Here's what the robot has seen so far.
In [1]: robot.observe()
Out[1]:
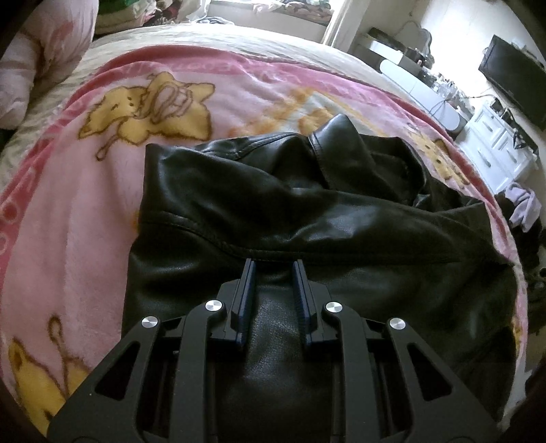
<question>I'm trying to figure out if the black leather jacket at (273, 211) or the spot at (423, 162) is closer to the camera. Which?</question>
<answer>the black leather jacket at (273, 211)</answer>
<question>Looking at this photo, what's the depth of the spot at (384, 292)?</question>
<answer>10.7 cm</answer>
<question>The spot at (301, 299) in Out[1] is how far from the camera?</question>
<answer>8.4 cm</answer>
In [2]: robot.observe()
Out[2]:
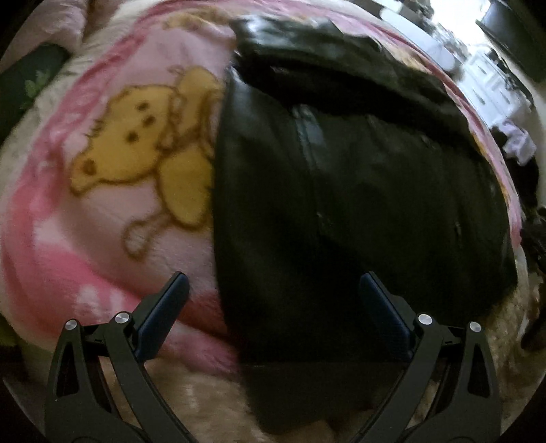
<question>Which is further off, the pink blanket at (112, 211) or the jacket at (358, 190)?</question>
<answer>the jacket</answer>
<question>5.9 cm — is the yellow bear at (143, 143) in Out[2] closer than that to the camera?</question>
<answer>nope</answer>
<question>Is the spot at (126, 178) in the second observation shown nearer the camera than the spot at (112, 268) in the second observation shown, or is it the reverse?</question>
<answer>the spot at (112, 268) in the second observation shown</answer>
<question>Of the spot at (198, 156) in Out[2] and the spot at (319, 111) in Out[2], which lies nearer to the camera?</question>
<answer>the spot at (198, 156) in Out[2]</answer>
